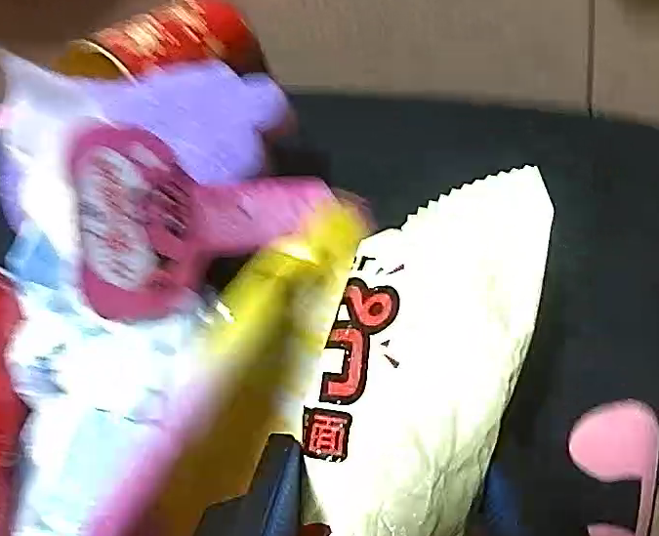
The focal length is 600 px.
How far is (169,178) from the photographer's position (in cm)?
15.7

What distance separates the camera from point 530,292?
0.112 m

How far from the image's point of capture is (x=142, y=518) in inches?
4.47

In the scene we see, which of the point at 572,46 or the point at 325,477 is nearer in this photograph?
the point at 325,477

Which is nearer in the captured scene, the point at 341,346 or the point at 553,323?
the point at 341,346

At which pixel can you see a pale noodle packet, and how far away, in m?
(424,377), 0.103 m

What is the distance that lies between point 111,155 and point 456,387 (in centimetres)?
10.3

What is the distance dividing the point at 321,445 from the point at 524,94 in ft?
0.660

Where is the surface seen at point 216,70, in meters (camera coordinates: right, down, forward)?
(-0.039, -0.067, 0.196)

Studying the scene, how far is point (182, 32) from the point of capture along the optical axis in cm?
24.9

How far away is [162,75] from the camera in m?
0.200

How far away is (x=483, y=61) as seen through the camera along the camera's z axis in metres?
0.247

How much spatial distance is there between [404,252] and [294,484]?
48mm

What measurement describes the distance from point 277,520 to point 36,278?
115mm

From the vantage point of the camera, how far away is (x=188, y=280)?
15.6 cm

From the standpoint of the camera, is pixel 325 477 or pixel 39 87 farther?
pixel 39 87

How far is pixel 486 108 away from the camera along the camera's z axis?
9.49 inches

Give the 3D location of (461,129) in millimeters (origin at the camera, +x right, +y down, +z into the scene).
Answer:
(52, -56, 235)
